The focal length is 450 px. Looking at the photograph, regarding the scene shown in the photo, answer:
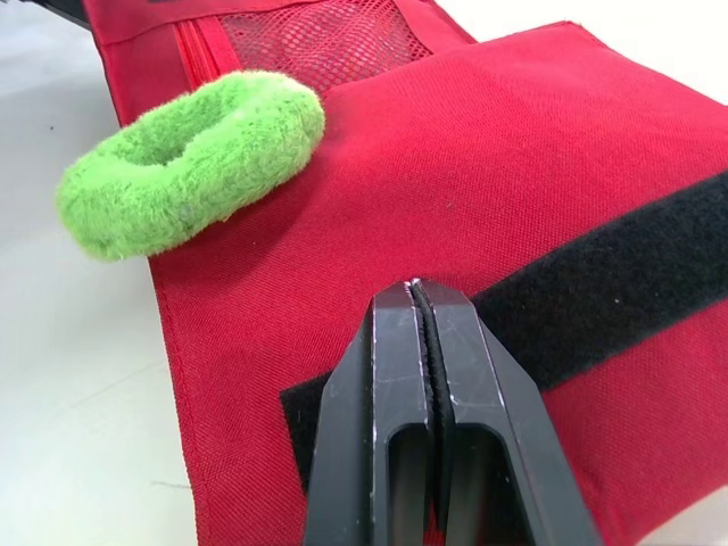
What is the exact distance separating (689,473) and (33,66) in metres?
0.371

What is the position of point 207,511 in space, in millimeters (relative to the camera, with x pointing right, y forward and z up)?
(-31, 87, -47)

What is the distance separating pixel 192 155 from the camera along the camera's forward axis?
0.110 metres

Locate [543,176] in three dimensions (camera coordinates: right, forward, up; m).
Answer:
(0.047, 0.115, 0.025)

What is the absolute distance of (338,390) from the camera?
0.208 ft

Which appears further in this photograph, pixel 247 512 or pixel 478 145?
pixel 478 145

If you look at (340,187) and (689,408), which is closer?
(689,408)

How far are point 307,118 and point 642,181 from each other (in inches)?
3.44

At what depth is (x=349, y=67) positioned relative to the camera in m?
0.169

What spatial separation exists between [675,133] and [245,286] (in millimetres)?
122

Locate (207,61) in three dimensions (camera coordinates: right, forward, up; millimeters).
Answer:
(-61, 172, 82)

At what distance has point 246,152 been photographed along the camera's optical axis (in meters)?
0.111

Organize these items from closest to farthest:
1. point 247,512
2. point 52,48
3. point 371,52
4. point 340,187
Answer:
point 247,512
point 340,187
point 371,52
point 52,48

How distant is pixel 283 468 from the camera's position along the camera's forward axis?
9.0 centimetres

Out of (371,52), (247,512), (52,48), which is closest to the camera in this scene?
(247,512)

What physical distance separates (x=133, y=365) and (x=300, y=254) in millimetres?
78

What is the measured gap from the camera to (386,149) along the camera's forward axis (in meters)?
0.125

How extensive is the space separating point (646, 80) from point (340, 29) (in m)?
0.115

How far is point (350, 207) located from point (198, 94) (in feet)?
0.186

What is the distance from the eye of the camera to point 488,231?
0.364 ft

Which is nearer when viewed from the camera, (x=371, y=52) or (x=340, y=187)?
(x=340, y=187)

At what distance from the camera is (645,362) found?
91 mm

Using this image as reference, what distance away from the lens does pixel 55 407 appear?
14.6 cm
